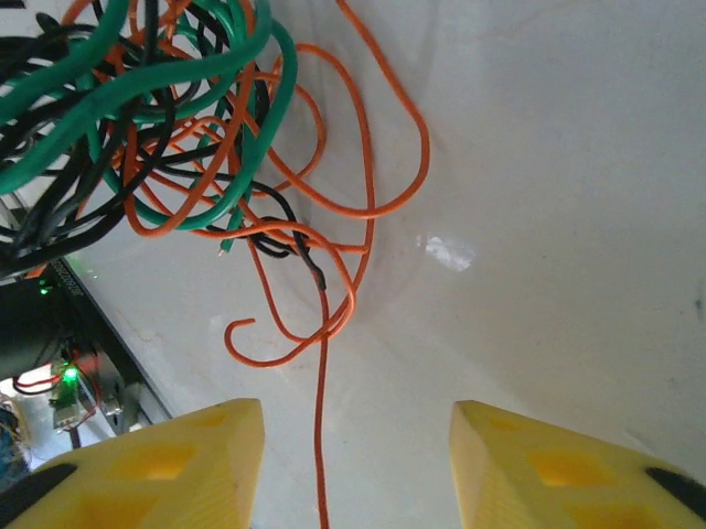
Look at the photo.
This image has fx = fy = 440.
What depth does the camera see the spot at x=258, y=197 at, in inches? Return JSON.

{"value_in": 6}

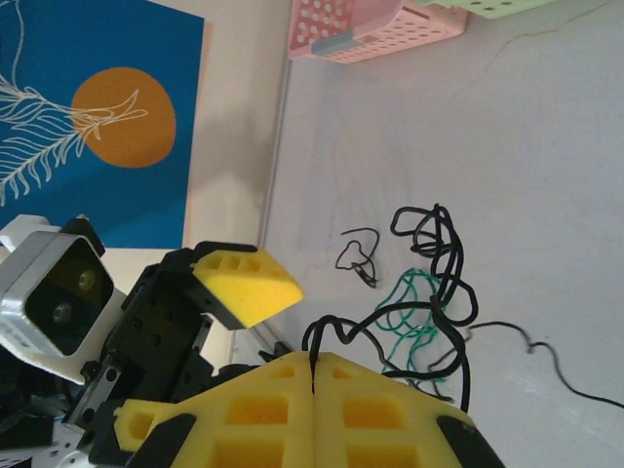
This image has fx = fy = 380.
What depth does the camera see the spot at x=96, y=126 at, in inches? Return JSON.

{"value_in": 24}

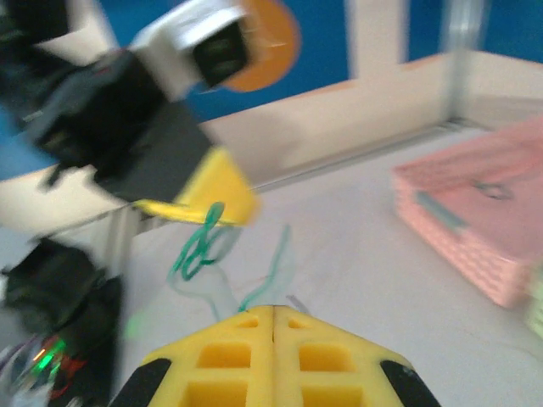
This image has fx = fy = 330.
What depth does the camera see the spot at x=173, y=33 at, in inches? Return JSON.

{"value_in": 7}

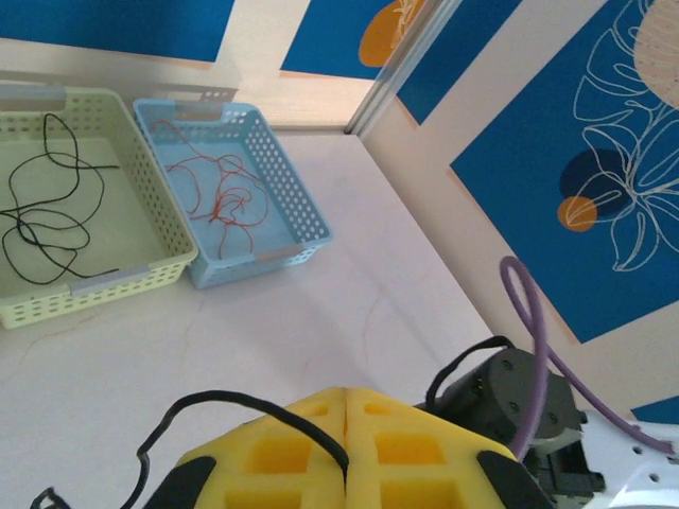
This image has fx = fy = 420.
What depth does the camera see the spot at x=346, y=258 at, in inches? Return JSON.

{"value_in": 29}

